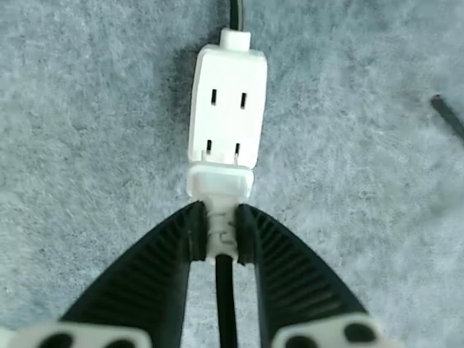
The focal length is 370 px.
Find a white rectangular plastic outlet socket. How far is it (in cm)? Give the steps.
Pixel: (232, 71)
Edge pixels: (221, 162), (234, 44)
Span in pixels = sqrt((234 - 221)^2 + (162 - 44)^2) = 119 px
Physical span ≈ 4.6 cm
Distance from the camera = focal length * physical span / span in pixels = 370 * 4.6 / 119 = 14.3 cm
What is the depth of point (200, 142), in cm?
14.4
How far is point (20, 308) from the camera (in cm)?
22.5
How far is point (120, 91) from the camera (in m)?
0.18
